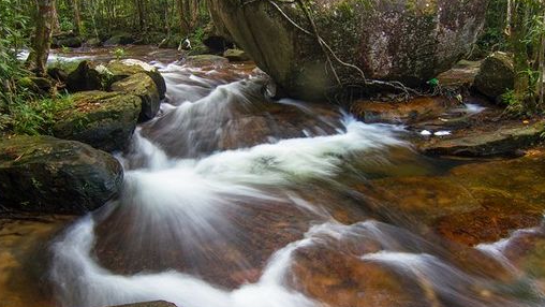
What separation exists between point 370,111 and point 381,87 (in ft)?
2.25

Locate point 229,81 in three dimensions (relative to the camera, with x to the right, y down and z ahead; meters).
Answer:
(-1.06, -1.79, 10.81)

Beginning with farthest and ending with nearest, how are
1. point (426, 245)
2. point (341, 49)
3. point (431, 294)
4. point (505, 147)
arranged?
1. point (341, 49)
2. point (505, 147)
3. point (426, 245)
4. point (431, 294)

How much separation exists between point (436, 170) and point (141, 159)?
4270 millimetres

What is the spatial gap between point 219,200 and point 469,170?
3314mm

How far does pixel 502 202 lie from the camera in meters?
4.64

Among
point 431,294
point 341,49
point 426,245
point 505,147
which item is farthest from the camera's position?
point 341,49

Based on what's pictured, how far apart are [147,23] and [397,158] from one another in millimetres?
19557

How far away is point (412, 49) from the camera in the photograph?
7782 mm

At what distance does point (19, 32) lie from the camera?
6.34m

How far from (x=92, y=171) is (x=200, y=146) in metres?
2.52

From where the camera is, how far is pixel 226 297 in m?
3.51

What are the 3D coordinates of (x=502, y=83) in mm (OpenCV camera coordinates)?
(4429, -1351, 8124)

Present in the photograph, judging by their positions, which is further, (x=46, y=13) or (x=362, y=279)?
(x=46, y=13)

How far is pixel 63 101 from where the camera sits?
6.29m

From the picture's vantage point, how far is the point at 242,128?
7577mm

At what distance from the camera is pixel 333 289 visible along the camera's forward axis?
3.44 m

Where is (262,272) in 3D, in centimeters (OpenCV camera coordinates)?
(-9, 104, 376)

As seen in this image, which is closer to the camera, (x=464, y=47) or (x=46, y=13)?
(x=46, y=13)

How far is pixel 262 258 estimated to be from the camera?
3.94 metres

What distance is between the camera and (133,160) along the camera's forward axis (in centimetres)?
644

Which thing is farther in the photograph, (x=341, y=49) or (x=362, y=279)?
(x=341, y=49)

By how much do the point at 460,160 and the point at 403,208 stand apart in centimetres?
188
